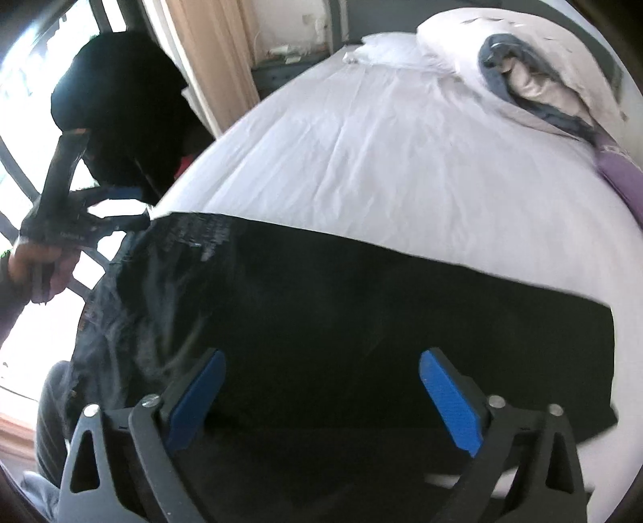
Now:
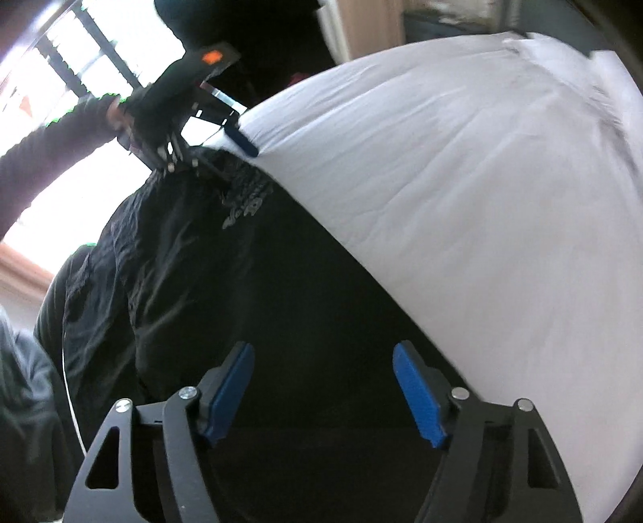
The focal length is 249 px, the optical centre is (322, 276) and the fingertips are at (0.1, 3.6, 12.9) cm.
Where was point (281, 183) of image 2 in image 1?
[234, 215]
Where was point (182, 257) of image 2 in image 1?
[181, 292]
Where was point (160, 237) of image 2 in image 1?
[145, 295]
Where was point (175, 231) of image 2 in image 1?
[160, 281]
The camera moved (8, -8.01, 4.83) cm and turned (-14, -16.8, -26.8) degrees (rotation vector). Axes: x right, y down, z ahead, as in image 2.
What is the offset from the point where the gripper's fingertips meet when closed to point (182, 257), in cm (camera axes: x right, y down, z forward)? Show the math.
In image 1: (181, 292)
Lens distortion: large, but it has little effect on this depth
Corrected for the turn = (181, 292) rotated by (14, 16.8, 26.8) degrees = (281, 189)
Disparity in x = 281 − 182 = 99 px
Pixels from centre = 281 − 322 = -41 px
Depth = (focal length × move right − pixels from centre × move ahead) / disparity = (249 × 8 − (-41) × 4.83) / 99 = (1992 − (-198.03)) / 99 = 2190.03 / 99 = 22.1 cm
Right of the camera ≈ -14.0 cm
Down from the camera ≈ -1.9 cm
From the fingertips = (right, down, depth) − fingertips = (-14.0, -1.9, 22.1) − (0.1, 3.6, 12.9) = (-14.1, -5.5, 9.2) cm
Is that point where the fingertips would close? no
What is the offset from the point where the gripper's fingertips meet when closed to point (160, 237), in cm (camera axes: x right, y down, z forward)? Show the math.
In image 1: (145, 295)
Lens distortion: large, but it has little effect on this depth
Corrected for the turn = (145, 295) rotated by (14, 16.8, 26.8) degrees = (253, 178)
Disparity in x = 253 − 160 = 93 px
Pixels from centre = 253 − 322 = -69 px
Depth = (focal length × move right − pixels from centre × move ahead) / disparity = (249 × 8 − (-69) × 4.83) / 93 = (1992 − (-333.27)) / 93 = 2325.27 / 93 = 25.0 cm
Right of the camera ≈ -19.5 cm
Down from the camera ≈ -4.7 cm
From the fingertips = (right, down, depth) − fingertips = (-19.5, -4.7, 25.0) − (0.1, 3.6, 12.9) = (-19.6, -8.3, 12.1) cm
Is that point where the fingertips would close? no
